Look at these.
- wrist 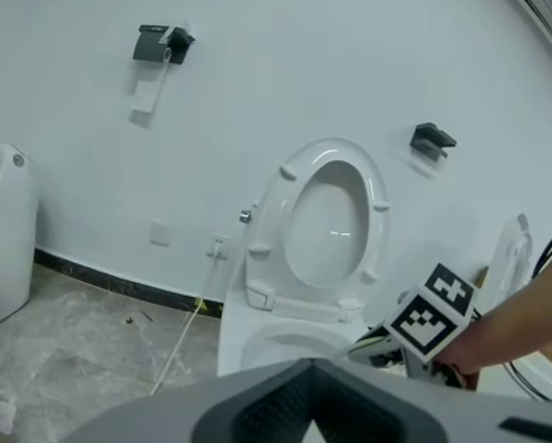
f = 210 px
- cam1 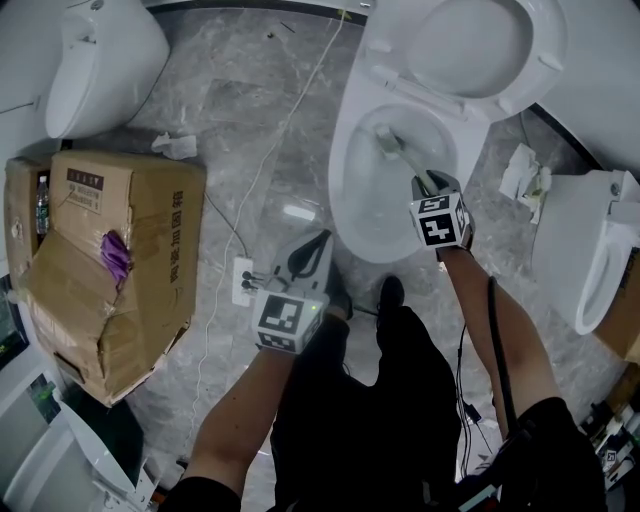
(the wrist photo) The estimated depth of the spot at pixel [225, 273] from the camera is ninety-one centimetres.
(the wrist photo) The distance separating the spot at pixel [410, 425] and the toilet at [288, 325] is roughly forty-seven centimetres.
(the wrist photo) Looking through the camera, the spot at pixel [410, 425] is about four centimetres away.
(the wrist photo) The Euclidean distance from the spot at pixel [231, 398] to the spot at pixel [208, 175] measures eighty-three centimetres.
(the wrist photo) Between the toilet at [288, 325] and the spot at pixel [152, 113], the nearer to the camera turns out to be the toilet at [288, 325].
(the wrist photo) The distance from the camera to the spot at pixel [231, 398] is six centimetres.
